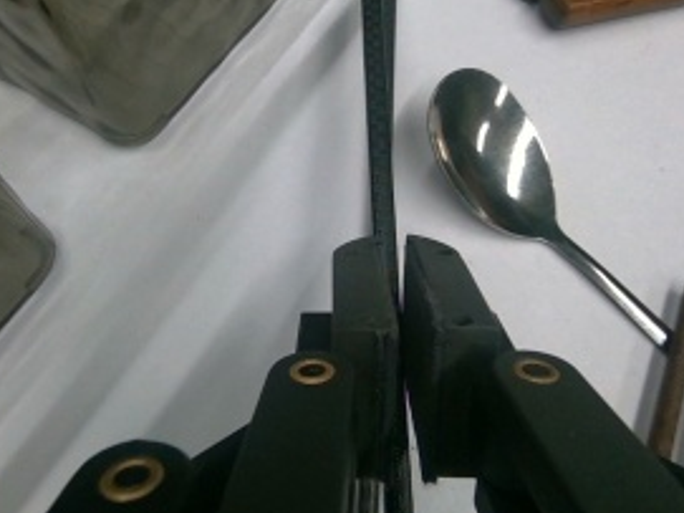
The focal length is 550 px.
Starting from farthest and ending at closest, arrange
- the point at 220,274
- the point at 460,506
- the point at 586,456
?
the point at 220,274, the point at 460,506, the point at 586,456

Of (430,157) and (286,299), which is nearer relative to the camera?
(286,299)

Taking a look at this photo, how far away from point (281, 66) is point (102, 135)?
2.25 inches

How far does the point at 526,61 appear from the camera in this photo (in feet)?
0.592

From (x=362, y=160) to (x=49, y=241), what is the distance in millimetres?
86

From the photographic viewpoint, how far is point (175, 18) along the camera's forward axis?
0.134 meters

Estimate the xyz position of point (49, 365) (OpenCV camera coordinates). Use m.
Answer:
(-0.070, 0.026, 0.130)

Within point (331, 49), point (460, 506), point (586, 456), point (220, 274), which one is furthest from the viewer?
point (331, 49)

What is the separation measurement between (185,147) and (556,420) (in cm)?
12.7

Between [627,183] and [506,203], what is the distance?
46mm

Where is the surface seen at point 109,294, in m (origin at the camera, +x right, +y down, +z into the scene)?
(-0.058, 0.009, 0.138)

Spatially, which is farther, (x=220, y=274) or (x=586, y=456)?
(x=220, y=274)

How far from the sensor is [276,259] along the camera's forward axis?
0.146 metres

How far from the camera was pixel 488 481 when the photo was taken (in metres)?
0.074

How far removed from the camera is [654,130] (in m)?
0.175

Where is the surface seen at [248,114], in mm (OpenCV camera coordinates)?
(-28, -42, 162)

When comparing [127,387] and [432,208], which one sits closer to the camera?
[127,387]

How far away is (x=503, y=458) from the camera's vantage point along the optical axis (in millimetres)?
69

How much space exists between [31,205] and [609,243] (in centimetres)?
16.0

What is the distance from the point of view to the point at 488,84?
14.9 cm

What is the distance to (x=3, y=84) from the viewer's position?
0.158 metres

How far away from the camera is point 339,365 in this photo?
0.231 ft

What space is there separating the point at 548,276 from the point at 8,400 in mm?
139
